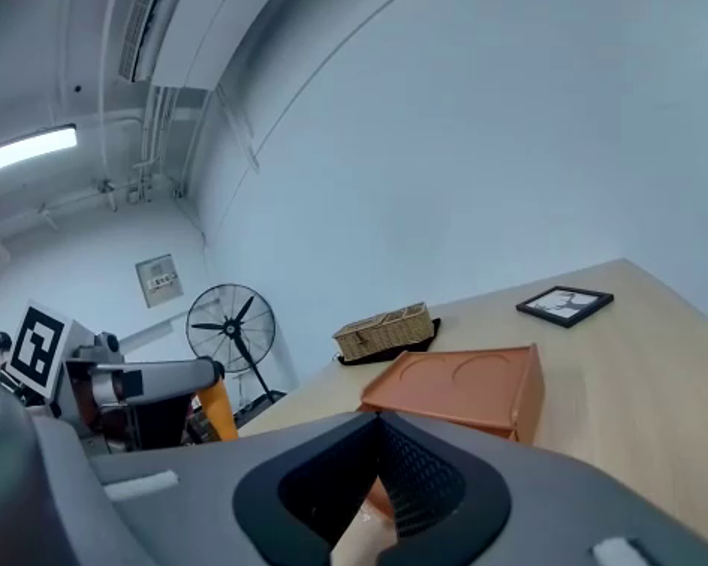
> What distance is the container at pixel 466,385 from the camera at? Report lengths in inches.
Depth: 9.8in.
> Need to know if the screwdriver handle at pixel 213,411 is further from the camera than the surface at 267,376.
no
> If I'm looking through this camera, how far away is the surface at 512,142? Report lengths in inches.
22.7in, roughly.
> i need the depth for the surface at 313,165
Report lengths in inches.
Its depth is about 47.0in.
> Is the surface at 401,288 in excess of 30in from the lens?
yes
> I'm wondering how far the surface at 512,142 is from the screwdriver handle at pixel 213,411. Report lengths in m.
Around 0.950m.
